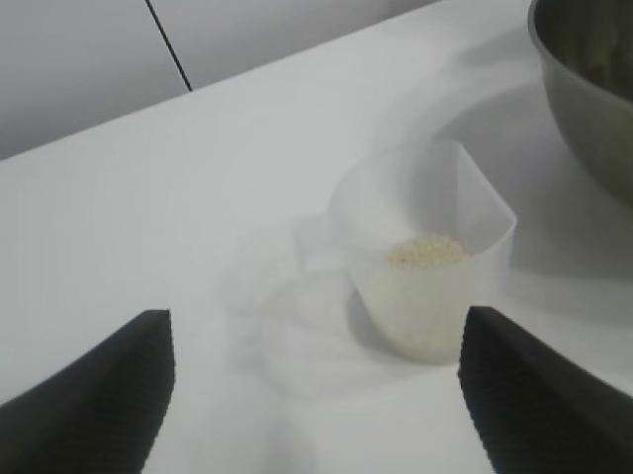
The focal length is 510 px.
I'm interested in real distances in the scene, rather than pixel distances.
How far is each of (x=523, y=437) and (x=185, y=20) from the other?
48.4cm

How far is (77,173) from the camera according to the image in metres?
0.434

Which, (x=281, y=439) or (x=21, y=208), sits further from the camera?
(x=21, y=208)

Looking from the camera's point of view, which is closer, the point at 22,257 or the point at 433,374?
the point at 433,374

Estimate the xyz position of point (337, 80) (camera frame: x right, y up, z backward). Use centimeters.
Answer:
(1.3, 12.1, -43.1)

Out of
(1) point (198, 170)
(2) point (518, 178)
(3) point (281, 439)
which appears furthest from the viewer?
(1) point (198, 170)

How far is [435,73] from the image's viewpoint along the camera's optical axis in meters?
0.401

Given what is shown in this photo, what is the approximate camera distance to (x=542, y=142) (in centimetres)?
31.3

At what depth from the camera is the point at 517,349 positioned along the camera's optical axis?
0.097m

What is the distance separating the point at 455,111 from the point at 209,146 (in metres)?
0.192

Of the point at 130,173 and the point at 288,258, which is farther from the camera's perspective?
the point at 130,173

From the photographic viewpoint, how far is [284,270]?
29.6 centimetres

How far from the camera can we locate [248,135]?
40.7 centimetres

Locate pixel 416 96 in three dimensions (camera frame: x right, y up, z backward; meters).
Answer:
(0.071, 0.096, -0.385)

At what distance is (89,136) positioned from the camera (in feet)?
1.551

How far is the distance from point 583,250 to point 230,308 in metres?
0.185

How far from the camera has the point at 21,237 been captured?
0.389 m

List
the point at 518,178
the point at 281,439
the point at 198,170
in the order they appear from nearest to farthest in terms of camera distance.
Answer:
the point at 281,439, the point at 518,178, the point at 198,170

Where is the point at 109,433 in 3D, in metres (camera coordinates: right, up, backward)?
(-0.037, -0.036, -0.090)

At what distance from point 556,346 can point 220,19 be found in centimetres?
42.0

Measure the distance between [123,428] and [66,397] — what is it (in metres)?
0.018

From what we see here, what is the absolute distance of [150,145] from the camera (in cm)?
43.5

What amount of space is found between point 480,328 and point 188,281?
23.0 cm
